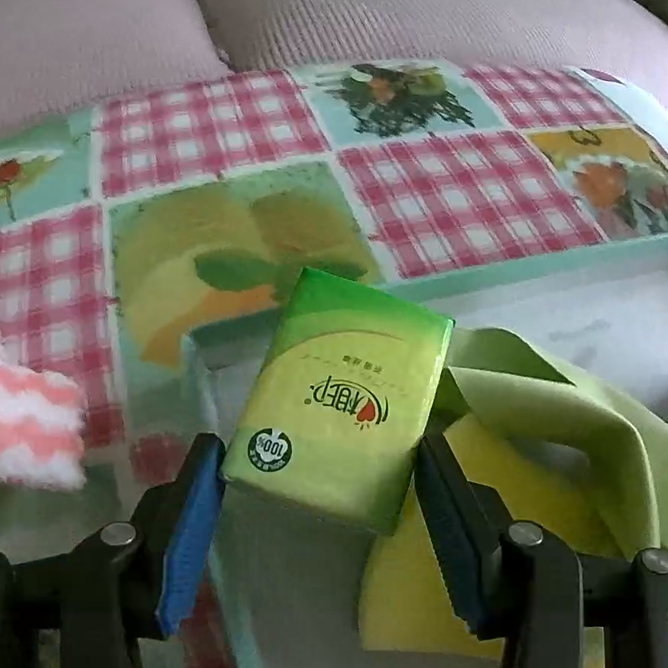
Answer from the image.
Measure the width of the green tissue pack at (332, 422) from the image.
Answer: It measures about 1.7 in.
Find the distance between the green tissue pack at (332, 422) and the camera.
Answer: The camera is 4.5 in from the green tissue pack at (332, 422).
